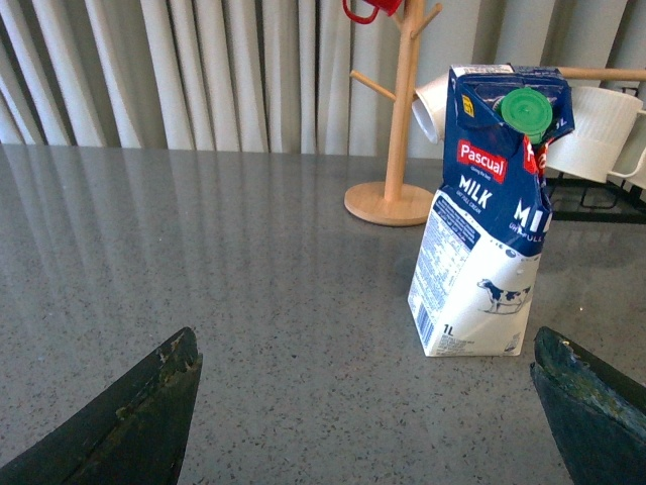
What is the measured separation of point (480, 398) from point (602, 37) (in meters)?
0.655

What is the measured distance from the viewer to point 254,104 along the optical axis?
709 millimetres

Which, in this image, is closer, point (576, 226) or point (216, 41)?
point (576, 226)

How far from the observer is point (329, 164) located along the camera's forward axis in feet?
2.376

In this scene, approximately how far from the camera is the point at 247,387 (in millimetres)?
276

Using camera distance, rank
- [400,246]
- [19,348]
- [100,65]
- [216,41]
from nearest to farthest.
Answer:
[19,348] → [400,246] → [216,41] → [100,65]

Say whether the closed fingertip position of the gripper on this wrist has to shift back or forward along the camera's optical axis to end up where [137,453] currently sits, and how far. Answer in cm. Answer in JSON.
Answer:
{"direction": "back", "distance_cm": 2.9}

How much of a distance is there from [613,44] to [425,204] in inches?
17.57

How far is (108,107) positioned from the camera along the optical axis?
29.76 inches

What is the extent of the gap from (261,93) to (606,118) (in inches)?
20.34

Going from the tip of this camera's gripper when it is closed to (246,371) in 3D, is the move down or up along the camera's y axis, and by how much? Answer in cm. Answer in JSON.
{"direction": "down", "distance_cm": 6.6}

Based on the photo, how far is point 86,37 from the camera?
68.7 centimetres

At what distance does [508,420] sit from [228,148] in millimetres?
656

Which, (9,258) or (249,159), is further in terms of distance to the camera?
(249,159)

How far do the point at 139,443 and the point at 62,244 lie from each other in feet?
1.483

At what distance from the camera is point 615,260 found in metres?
0.450

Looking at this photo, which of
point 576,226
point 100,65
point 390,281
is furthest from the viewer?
point 100,65

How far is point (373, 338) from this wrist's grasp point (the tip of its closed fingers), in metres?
0.228

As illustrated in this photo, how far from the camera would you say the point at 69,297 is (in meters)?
0.358

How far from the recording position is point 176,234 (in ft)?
1.544

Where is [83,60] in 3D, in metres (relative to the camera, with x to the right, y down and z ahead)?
(-0.423, -0.333, 0.703)

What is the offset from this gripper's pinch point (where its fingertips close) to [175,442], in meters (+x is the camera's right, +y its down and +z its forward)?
(-0.041, 0.020, -0.015)

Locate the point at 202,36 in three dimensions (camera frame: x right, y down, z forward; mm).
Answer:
(-199, -348, 657)

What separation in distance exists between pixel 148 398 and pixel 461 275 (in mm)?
235

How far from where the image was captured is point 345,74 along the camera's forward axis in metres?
0.677

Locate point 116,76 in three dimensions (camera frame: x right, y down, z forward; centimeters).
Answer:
(-36.3, -30.3, 70.1)
